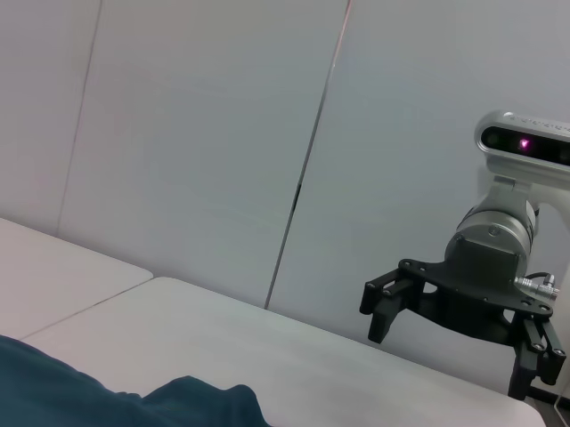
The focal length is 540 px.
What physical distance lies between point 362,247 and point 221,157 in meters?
0.255

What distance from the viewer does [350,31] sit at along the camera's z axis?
76.6 cm

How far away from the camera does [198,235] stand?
0.856 metres

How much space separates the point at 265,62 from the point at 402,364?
18.74 inches

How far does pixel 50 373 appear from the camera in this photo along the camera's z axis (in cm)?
50.8

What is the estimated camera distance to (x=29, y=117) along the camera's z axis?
2.925 feet

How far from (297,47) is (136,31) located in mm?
251

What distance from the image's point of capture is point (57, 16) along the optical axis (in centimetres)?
85.8

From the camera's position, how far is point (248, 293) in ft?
2.781

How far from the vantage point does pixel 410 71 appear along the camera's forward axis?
0.753 metres

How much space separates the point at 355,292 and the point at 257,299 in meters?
0.152

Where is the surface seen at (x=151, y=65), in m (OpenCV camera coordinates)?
(-0.195, -0.233, 0.837)

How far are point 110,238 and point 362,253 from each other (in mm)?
408

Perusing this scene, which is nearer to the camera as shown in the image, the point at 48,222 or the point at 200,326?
the point at 200,326

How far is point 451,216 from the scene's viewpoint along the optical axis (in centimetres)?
76.4

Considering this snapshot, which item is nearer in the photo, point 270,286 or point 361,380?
point 361,380

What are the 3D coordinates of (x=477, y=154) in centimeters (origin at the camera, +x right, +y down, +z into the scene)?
(27.1, -8.5, 74.4)

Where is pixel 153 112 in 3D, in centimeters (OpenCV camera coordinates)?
(-19.4, -16.2, 84.6)

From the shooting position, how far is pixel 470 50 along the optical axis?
2.399 feet

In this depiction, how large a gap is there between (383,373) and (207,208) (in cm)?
35.6
